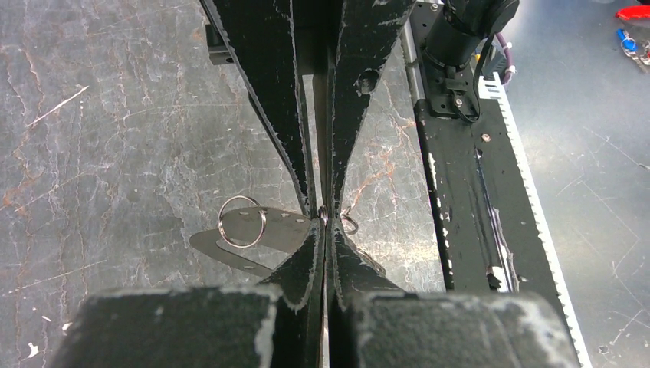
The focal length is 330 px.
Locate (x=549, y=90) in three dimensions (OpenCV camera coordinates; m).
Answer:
(0.308, -0.132, 0.460)

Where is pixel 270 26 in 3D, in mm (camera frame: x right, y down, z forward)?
(-17, -44, 91)

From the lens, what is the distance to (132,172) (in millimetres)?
321

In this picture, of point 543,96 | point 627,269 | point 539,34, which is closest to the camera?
point 627,269

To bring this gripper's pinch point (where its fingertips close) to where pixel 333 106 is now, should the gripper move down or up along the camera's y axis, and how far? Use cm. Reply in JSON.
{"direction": "up", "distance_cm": 4.6}

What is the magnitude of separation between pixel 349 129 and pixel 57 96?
14.50 inches

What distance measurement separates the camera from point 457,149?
1.291 feet

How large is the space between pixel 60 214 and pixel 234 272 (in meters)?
0.165

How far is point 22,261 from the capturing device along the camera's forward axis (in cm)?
27.6

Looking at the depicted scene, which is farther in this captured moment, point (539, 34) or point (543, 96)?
point (539, 34)

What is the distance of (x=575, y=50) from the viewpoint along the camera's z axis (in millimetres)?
506

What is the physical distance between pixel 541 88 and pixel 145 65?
1.681ft

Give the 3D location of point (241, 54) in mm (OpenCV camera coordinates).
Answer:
(-26, -38, 96)

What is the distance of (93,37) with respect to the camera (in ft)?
1.239

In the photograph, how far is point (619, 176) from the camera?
1.364ft

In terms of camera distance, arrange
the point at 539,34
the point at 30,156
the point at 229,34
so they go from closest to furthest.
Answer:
the point at 229,34 → the point at 30,156 → the point at 539,34

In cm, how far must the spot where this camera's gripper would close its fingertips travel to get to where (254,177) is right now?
20.6

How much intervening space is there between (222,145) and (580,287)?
15.93 inches

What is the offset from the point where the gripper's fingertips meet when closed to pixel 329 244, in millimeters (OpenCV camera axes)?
(2, 2, -36)

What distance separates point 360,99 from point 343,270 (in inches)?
2.38

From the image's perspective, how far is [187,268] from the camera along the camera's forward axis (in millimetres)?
294

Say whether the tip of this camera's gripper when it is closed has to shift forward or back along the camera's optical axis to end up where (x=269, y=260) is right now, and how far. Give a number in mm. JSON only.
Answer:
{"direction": "forward", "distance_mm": 159}

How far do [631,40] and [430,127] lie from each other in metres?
0.421

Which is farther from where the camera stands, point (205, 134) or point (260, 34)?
point (205, 134)

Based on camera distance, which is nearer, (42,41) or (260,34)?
(260,34)

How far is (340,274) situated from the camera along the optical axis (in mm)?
88

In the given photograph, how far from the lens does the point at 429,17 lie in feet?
1.538
